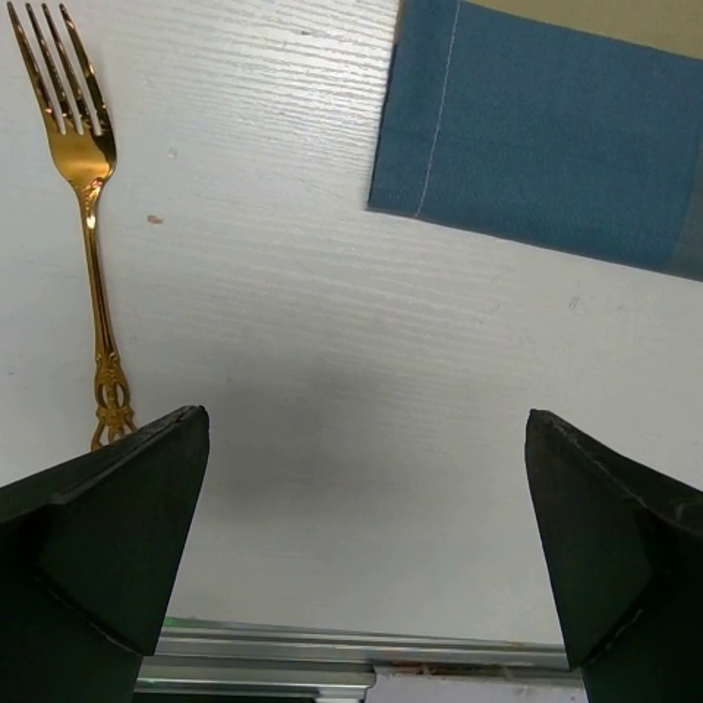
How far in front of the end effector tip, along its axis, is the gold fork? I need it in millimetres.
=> ~138 millimetres
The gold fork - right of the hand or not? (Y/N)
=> N
